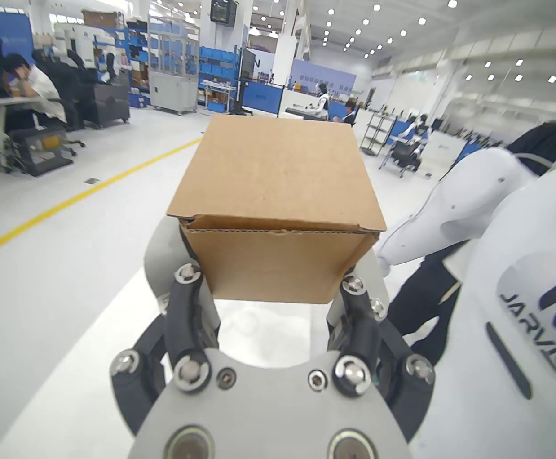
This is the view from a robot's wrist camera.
What is the Euclidean distance between the surface at (433, 62) and the surface at (374, 133)? Round it.
=> About 9 feet.
How much is the distance from the surface at (95, 393) to the surface at (101, 63)? Round it.
=> About 17 feet.
Tell me which of the surface at (95, 393) and the surface at (101, 63) is more distant from the lens.
=> The surface at (101, 63).
